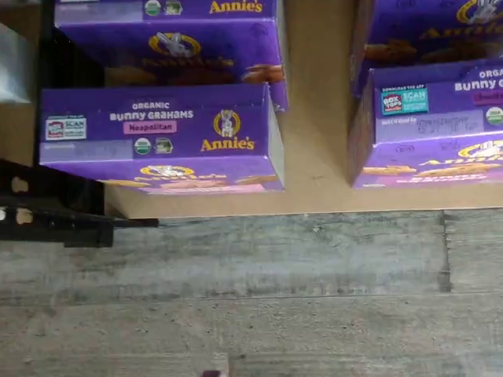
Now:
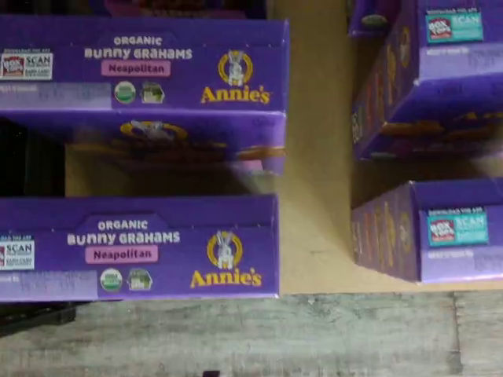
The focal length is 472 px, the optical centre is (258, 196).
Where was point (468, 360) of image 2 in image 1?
[456, 280]
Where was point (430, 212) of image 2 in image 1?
[383, 89]
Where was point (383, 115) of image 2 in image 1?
[364, 38]
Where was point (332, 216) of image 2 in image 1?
[331, 146]
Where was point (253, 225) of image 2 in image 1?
[248, 103]
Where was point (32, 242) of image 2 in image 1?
[84, 119]
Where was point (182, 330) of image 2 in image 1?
[203, 254]
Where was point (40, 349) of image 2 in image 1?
[82, 271]
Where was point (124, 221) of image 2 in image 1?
[151, 103]
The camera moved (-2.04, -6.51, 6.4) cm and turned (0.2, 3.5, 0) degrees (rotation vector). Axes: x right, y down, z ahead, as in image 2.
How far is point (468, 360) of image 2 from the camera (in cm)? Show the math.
In image 1: (456, 280)
Lens distortion: small
Corrected for the turn = (456, 280) rotated by (-0.2, -3.5, 0) degrees = (423, 280)
Disparity in y = 280 - 360 = -80 px
Pixels from centre = 280 - 196 = 84 px
Depth = (focal length * move down - pixels from centre * move ahead) / disparity = (472 * (-6.51) - 84 * 6.4) / (-80) = (-3072.72 - 537.6) / (-80) = -3610.32 / (-80) = 45.1 cm
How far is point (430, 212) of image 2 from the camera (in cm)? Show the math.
In image 1: (383, 89)
Lens distortion: small
Corrected for the turn = (383, 89) rotated by (-0.2, -3.5, 0) degrees = (353, 92)
Disparity in y = 92 - 212 = -120 px
Pixels from centre = 92 - 196 = -104 px
Depth = (focal length * move down - pixels from centre * move ahead) / disparity = (472 * (-6.51) - (-104) * 6.4) / (-120) = (-3072.72 - (-665.6)) / (-120) = -2407.12 / (-120) = 20.1 cm
